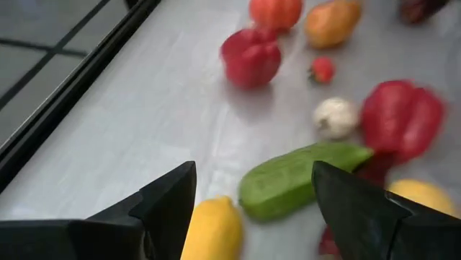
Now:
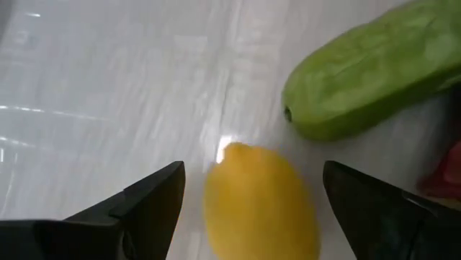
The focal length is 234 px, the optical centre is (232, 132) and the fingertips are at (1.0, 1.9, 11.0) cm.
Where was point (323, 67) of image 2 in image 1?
[257, 175]
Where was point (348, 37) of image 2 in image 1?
[270, 161]
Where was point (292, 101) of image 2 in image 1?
[243, 193]
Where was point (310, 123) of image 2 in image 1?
[252, 205]
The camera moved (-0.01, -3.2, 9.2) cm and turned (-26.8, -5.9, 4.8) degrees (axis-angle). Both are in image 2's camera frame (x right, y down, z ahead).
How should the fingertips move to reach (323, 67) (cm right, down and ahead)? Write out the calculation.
In image 1: (257, 175)
Lens distortion: small
Without the rotation = (257, 175) rotated by (26.8, 5.9, -4.8) degrees = (282, 60)
Shift in x = 282 − 323 = -41 px
Pixels from centre = 282 − 232 = 50 px
Depth = (focal length × move right − pixels from centre × move ahead) ÷ shift = (234 × (-0.01) − 50 × 9.2) ÷ (-41) = (-2.34 − 460) ÷ (-41) = -462.34 ÷ (-41) = 11.3 cm
Right of the camera = (x − centre x) × depth ÷ focal length = (323 − 232) × 11.3 ÷ 234 = 4.4 cm
Down from the camera = (y − centre y) × depth ÷ focal length = (67 − 132) × 11.3 ÷ 234 = -3.1 cm
From the fingertips = (right, down, depth) − fingertips = (4.4, -3.1, 11.3) − (1.0, 1.9, 11.0) = (3.4, -5.0, 0.3) cm
Would closing now pinch that exact spot? no
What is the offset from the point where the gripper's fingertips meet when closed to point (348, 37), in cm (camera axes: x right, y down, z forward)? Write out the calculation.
In image 1: (270, 161)
Lens distortion: small
Without the rotation = (270, 161) rotated by (26.8, 5.9, -4.8) degrees = (296, 43)
Shift in x = 296 − 348 = -52 px
Pixels from centre = 296 − 232 = 64 px
Depth = (focal length × move right − pixels from centre × move ahead) ÷ shift = (234 × (-0.01) − 64 × 9.2) ÷ (-52) = (-2.34 − 588.8) ÷ (-52) = -591.14 ÷ (-52) = 11.4 cm
Right of the camera = (x − centre x) × depth ÷ focal length = (348 − 232) × 11.4 ÷ 234 = 5.7 cm
Down from the camera = (y − centre y) × depth ÷ focal length = (37 − 132) × 11.4 ÷ 234 = -4.6 cm
From the fingertips = (right, down, depth) − fingertips = (5.7, -4.6, 11.4) − (1.0, 1.9, 11.0) = (4.7, -6.5, 0.4) cm
Would closing now pinch that exact spot? no
